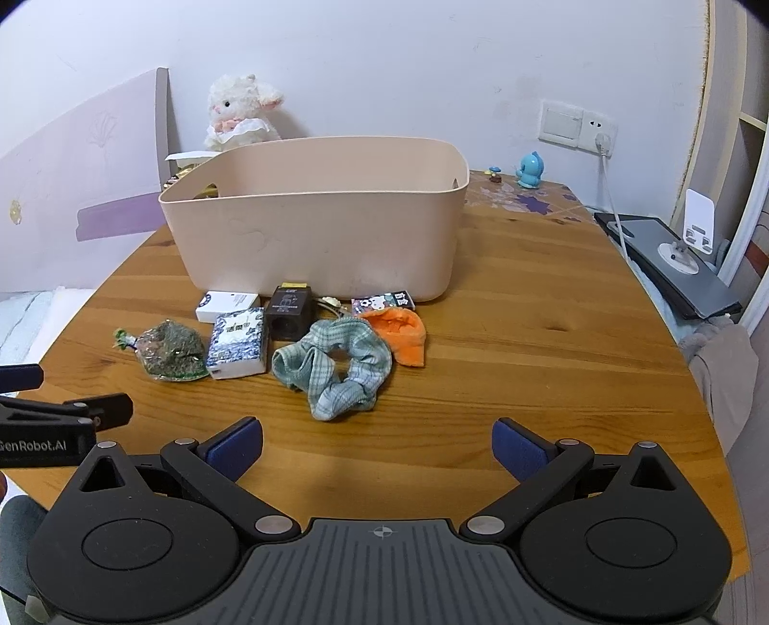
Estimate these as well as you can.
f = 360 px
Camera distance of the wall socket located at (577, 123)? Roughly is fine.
54 cm
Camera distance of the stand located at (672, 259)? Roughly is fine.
50 cm
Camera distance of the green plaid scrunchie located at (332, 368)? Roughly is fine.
24 cm
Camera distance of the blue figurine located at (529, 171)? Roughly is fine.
57 cm
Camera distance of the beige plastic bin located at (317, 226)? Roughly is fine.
27 cm
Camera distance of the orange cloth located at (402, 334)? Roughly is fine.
28 cm
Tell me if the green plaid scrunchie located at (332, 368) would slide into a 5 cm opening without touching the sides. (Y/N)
N
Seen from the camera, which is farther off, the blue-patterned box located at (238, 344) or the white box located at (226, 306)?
The white box
